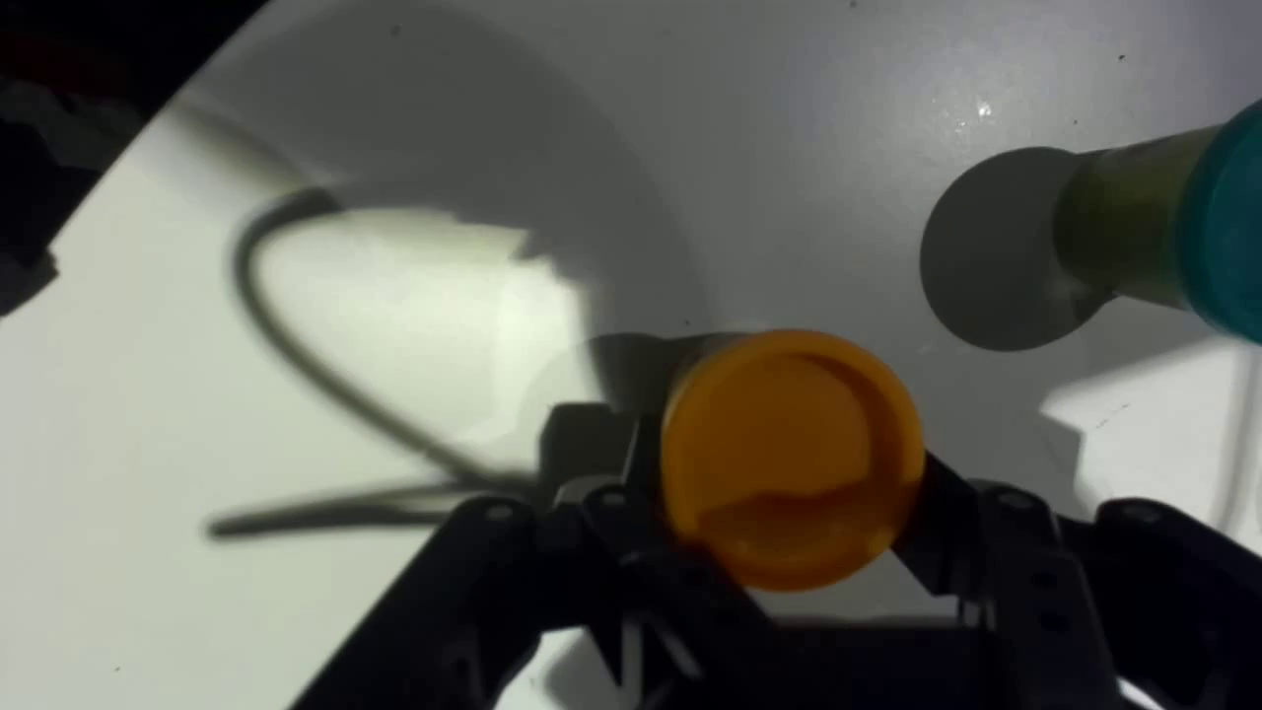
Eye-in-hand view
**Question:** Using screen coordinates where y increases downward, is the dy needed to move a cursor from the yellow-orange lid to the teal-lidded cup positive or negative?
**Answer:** negative

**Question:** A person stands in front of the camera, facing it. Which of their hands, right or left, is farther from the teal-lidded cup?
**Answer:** right

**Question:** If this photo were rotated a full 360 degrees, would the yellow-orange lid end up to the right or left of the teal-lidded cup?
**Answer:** left

